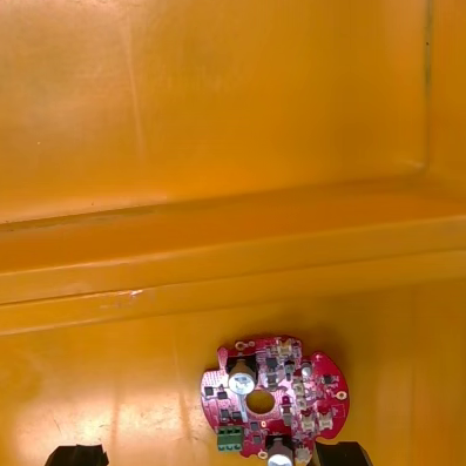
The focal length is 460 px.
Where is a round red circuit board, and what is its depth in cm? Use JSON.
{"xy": [274, 398], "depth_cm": 28.3}
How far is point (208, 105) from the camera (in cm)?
23.8
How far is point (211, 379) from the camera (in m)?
0.285
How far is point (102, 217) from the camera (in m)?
0.251
